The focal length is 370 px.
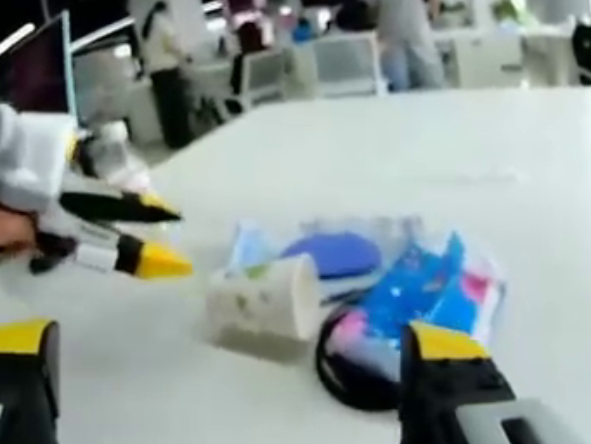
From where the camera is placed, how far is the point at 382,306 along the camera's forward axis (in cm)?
26.9

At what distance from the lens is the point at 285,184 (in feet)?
1.962

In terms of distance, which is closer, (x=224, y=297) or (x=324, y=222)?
(x=224, y=297)

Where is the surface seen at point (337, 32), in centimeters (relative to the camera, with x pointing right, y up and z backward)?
(32.2, 124.4, -221.6)

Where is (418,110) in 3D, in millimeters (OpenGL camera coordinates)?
(312, 261, -843)

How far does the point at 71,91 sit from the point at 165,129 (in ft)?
10.668

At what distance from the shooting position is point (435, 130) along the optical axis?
2.268ft

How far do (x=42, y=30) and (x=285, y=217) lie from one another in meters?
0.622

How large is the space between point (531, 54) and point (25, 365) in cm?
506.8

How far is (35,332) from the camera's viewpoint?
8.6 cm

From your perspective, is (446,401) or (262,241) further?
(262,241)

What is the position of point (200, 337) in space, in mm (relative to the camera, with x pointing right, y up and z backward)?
(-84, -109, -322)

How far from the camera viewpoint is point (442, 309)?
260 millimetres

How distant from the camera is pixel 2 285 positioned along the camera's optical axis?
0.418 m

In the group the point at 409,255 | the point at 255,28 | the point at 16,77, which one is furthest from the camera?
the point at 255,28

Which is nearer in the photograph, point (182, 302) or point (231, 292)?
point (231, 292)

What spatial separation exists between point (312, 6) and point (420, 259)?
136.08 inches

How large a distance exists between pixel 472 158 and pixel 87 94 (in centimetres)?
497.5

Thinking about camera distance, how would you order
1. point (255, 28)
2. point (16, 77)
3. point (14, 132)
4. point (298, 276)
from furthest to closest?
point (255, 28) → point (16, 77) → point (298, 276) → point (14, 132)

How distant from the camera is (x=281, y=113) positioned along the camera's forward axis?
1058 mm

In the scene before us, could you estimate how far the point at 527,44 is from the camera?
3.517 metres

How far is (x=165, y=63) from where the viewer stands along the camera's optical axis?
3.211 metres

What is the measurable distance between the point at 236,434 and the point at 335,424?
0.224 feet
